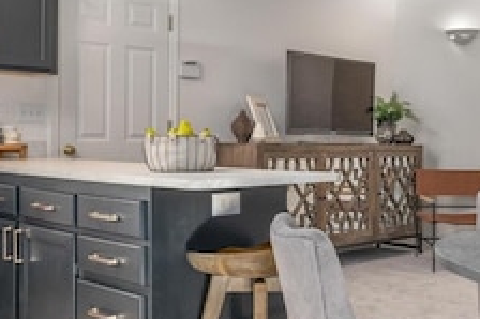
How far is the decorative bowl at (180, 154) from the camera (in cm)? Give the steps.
Opposite edges: (143, 153), (216, 153)
Actual size ~ 26.7 cm
Apparent size = 216 - 143 = 73 px
Focal length ~ 750 px
Depth = focal length * actual size / apparent size = 750 * 26.7 / 73 = 274.3 cm
